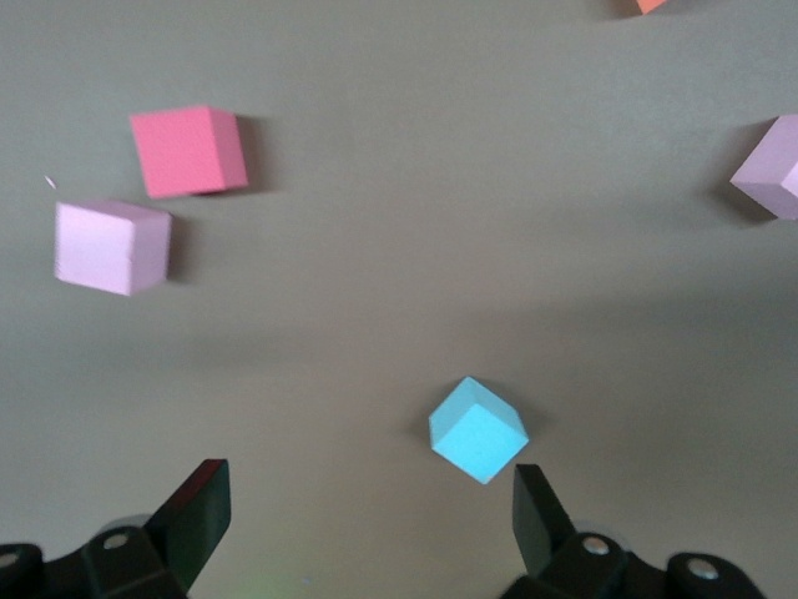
Compared with the red block at x=187, y=150, which side is the light blue block at x=476, y=431 on in the image, left or right?
right
The light blue block at x=476, y=431 remains still. In the picture, must the red block at x=187, y=150 travel down or up to get to it?
down
With the gripper camera view in mind, would the red block at x=187, y=150 be narrower than 1.7 in? Reply YES or NO.
NO
